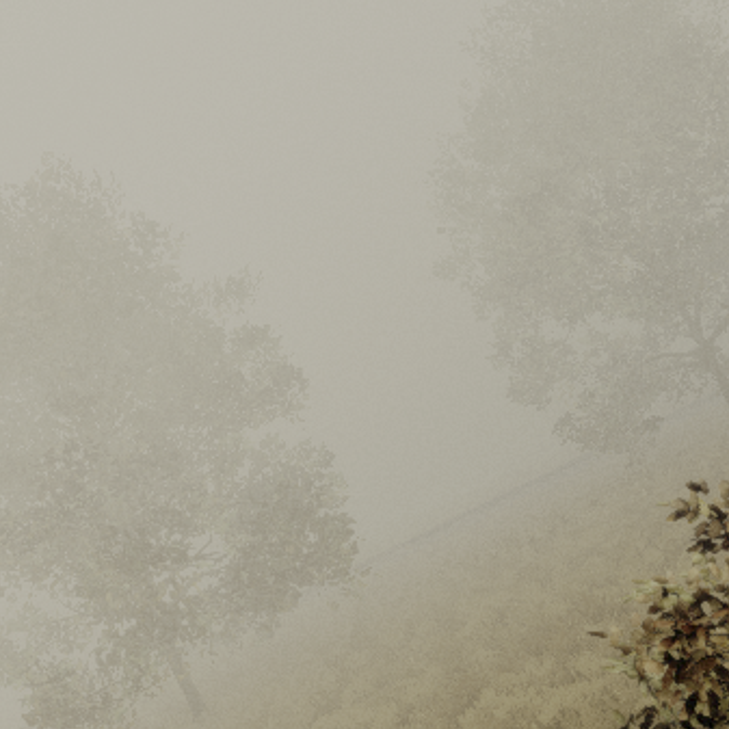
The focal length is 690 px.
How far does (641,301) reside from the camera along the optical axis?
2456 centimetres

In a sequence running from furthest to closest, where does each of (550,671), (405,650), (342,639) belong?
(342,639) → (405,650) → (550,671)

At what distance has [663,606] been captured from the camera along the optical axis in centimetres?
407

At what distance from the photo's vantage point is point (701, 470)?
22.4m

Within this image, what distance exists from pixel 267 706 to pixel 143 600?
383 centimetres

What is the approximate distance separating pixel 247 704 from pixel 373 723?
8574 mm

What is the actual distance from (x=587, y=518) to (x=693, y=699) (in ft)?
65.6

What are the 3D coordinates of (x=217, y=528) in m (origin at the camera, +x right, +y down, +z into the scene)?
(-3.90, 4.33, 18.03)

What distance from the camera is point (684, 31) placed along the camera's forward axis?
953 inches

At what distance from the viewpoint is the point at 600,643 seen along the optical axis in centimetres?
1139

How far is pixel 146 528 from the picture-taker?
18.2 m

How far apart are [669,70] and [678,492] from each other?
13.1 metres

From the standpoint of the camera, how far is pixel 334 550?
19545mm

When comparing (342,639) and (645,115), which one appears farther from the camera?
(645,115)

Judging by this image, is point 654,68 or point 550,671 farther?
point 654,68

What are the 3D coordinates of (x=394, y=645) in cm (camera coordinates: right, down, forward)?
(73, 717, 1763)

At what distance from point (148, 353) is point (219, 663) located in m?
14.0

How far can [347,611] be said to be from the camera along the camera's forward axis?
2511cm

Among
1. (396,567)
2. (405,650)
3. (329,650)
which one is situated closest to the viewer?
(405,650)

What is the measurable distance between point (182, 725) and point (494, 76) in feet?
84.3

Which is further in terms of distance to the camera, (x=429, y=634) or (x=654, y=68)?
(x=654, y=68)
